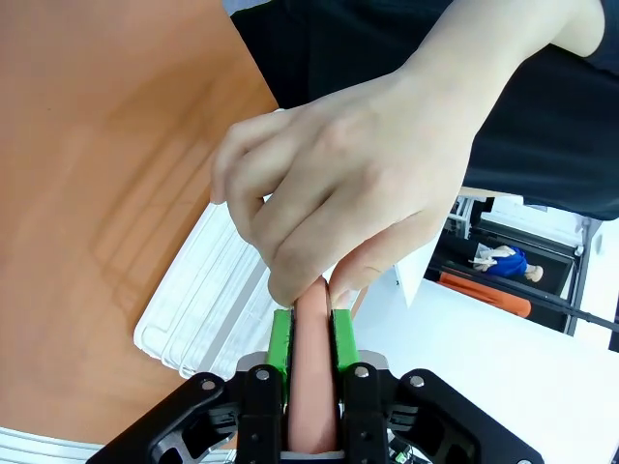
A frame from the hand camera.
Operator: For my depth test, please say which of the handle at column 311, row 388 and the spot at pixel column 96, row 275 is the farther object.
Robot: spot at pixel column 96, row 275
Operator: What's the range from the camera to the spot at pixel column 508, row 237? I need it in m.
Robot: 3.768
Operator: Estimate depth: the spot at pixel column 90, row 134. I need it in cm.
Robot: 30.1
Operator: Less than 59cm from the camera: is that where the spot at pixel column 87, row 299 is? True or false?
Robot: True
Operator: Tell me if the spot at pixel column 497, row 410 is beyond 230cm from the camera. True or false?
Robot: False
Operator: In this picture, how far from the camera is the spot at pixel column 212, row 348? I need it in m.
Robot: 0.552
